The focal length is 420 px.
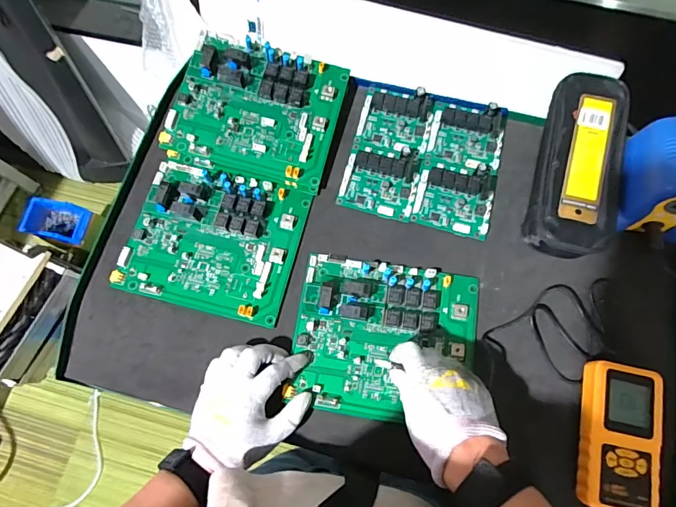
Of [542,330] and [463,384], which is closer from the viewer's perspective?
[463,384]

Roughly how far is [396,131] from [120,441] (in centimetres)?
126.4

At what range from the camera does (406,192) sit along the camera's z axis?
20.87 inches

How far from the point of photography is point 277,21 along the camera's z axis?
868 millimetres

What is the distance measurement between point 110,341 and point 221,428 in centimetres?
16.9

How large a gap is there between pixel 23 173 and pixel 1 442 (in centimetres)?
83.0

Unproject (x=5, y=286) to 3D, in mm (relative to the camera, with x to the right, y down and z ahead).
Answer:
(-766, 76, 974)

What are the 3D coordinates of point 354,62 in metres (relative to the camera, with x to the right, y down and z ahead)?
(0.037, -0.415, 0.916)

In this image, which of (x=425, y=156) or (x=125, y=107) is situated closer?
(x=425, y=156)

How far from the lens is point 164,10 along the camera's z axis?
88.3 centimetres

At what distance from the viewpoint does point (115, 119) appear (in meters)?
1.28

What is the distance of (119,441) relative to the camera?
1.28m

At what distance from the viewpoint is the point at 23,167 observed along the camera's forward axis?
53.15 inches

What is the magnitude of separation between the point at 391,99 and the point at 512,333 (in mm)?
327

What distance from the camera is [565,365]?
1.534ft

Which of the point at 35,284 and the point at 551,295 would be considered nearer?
the point at 551,295

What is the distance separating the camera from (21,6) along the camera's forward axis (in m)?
0.95

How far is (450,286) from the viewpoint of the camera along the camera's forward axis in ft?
1.64

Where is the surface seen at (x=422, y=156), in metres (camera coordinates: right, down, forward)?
(0.109, -0.125, 0.546)

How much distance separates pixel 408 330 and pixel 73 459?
1222mm

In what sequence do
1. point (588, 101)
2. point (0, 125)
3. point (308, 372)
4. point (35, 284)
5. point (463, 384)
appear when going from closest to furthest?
1. point (463, 384)
2. point (308, 372)
3. point (588, 101)
4. point (35, 284)
5. point (0, 125)

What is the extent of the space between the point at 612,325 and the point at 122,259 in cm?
57.1

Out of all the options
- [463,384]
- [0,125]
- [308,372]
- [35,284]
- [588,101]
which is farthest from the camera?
[0,125]
